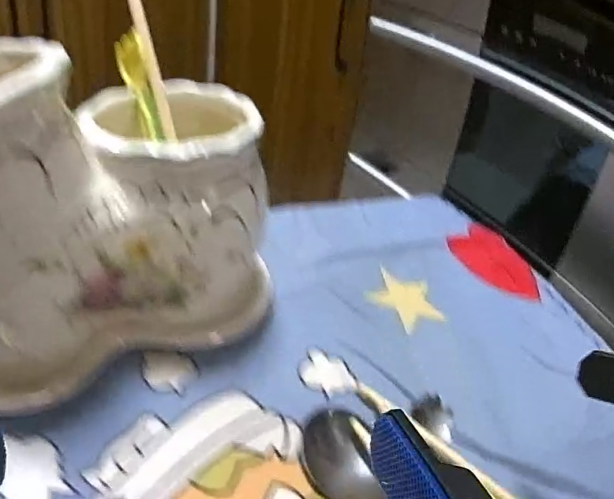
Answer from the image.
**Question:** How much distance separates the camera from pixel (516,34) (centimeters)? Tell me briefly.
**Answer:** The camera is 49.3 cm from pixel (516,34).

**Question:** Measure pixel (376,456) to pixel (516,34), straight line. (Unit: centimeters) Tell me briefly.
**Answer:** My estimate is 53.8 cm.

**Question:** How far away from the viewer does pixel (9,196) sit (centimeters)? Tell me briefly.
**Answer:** Roughly 13.3 cm from the viewpoint.

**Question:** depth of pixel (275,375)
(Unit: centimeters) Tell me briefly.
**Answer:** It's 24.2 cm away.

